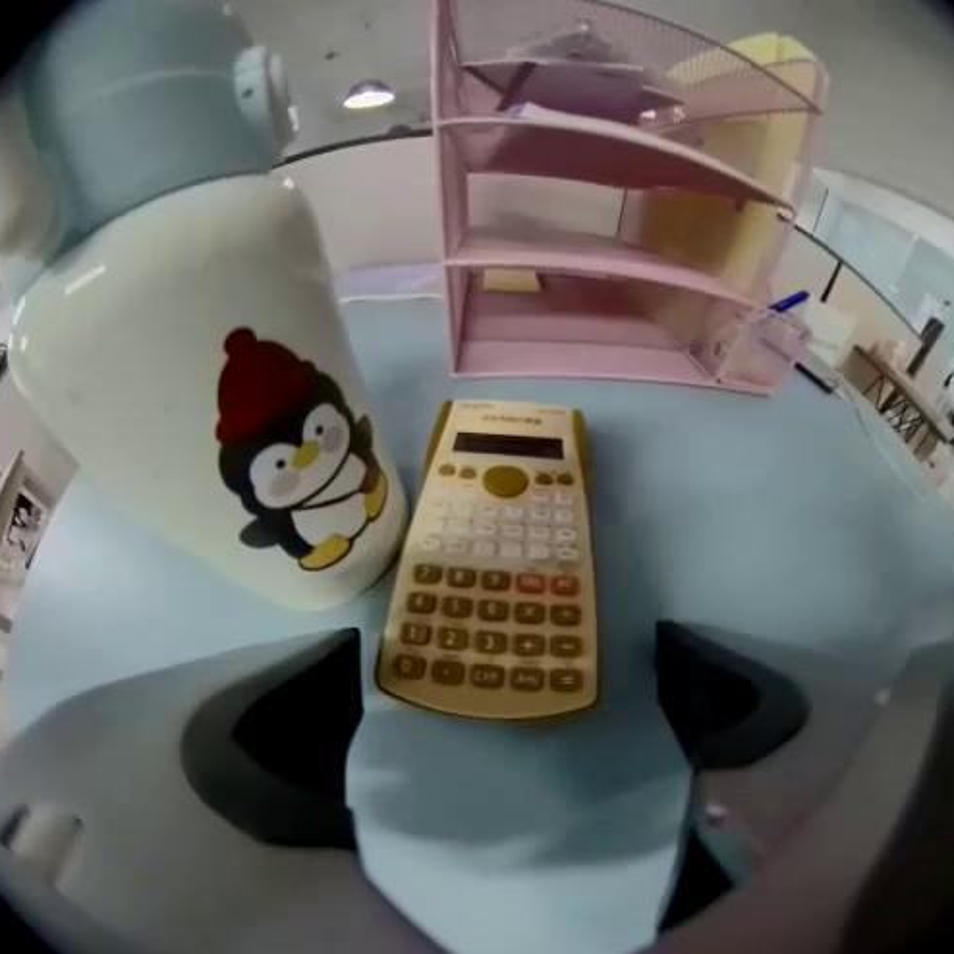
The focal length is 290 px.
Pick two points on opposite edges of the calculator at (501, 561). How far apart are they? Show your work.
Physical size ≈ 6.8 cm
Edge pixels: (400, 561), (591, 561)
Size in pixels = 591 - 400 = 191 px
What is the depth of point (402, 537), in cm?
11.9
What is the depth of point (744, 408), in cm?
21.4
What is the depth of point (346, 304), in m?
0.331
